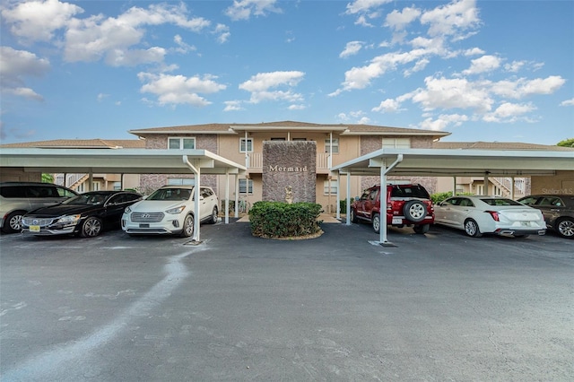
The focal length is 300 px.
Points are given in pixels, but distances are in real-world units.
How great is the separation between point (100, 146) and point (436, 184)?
23.1 meters

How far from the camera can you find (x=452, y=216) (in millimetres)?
10703

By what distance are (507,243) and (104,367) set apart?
1020cm

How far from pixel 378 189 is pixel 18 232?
42.0 ft

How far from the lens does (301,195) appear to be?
12.7 meters

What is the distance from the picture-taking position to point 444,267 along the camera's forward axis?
6152 mm

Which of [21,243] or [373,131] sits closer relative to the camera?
[21,243]

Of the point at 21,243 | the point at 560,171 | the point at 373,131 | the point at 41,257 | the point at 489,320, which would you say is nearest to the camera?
the point at 489,320

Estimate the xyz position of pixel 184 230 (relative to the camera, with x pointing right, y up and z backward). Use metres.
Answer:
(-3.20, -1.21, -9.20)

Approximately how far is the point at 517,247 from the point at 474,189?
17960 mm

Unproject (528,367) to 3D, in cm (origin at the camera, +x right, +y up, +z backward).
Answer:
(224, -164, -274)

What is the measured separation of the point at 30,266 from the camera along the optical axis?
20.1 ft

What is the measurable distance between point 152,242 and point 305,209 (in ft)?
15.2

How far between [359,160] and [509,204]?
196 inches

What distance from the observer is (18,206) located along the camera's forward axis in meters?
10.3

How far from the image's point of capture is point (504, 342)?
3178 mm

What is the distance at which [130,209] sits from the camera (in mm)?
9008

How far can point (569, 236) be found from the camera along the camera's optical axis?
9.84 metres

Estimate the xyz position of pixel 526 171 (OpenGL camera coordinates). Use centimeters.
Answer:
(1039, 84, -1280)

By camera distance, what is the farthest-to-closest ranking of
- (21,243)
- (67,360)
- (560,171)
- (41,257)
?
(560,171)
(21,243)
(41,257)
(67,360)

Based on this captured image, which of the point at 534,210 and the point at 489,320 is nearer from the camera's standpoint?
the point at 489,320

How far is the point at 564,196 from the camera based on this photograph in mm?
10328

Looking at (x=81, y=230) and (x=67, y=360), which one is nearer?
(x=67, y=360)
